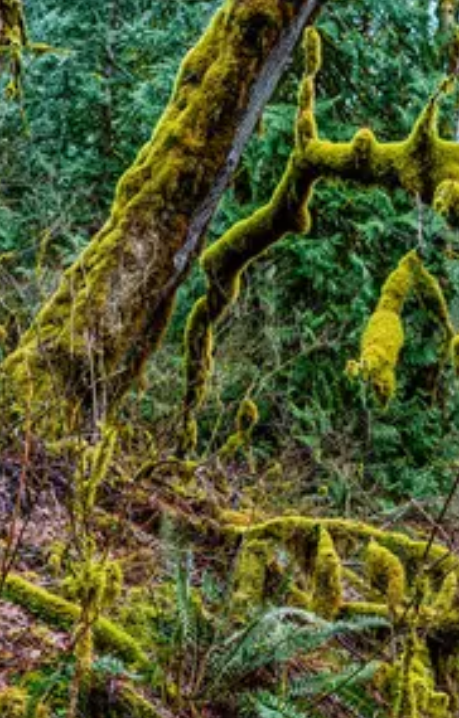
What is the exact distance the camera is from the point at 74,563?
14.4 feet

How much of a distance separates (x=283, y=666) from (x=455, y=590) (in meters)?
1.42

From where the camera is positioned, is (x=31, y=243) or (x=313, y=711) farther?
(x=31, y=243)

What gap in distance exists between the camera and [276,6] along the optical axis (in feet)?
19.4

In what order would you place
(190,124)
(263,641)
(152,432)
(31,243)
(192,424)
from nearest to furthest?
1. (263,641)
2. (190,124)
3. (192,424)
4. (152,432)
5. (31,243)

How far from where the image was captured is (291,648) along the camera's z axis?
4.21m

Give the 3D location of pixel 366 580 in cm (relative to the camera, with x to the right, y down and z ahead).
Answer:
(90, 145, 602)

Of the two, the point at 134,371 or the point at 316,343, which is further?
the point at 316,343

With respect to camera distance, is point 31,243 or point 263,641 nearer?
point 263,641

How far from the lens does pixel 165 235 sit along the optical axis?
20.5 feet

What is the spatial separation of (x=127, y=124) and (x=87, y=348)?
5.74 m

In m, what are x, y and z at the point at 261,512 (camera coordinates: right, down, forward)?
(0.27, 1.29, 7.78)

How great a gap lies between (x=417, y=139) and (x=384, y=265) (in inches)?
180

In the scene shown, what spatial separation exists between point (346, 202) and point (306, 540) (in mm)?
4522

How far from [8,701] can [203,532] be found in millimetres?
2998

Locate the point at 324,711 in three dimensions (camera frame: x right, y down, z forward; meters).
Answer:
(0.49, 1.82, 4.76)

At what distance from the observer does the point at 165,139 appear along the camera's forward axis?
624 cm

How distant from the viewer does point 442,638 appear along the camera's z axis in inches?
221

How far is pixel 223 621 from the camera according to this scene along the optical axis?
15.1 feet

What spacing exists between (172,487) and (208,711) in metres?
3.02

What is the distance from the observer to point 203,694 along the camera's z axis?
4185 millimetres

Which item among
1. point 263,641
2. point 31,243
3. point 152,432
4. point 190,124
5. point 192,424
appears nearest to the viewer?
point 263,641

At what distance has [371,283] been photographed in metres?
9.91
